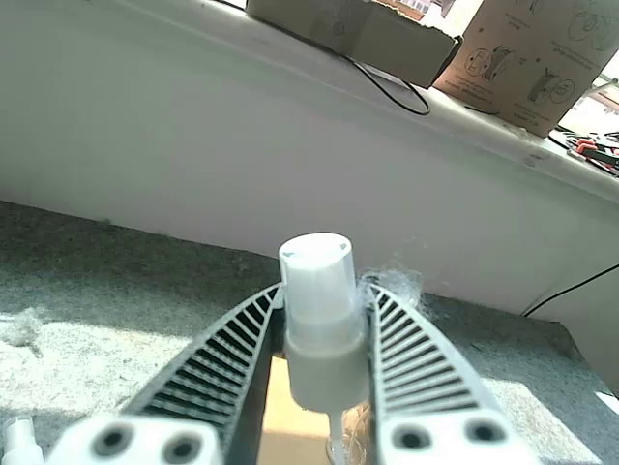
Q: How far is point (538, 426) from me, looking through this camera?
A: 0.525 metres
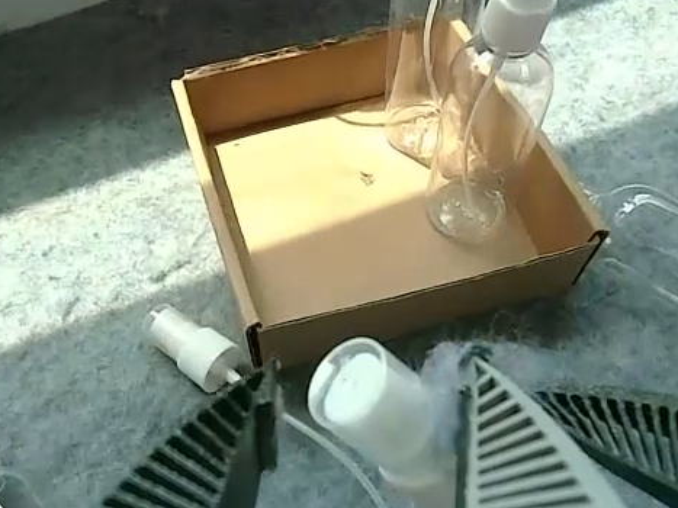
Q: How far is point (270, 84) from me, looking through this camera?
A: 0.343 metres
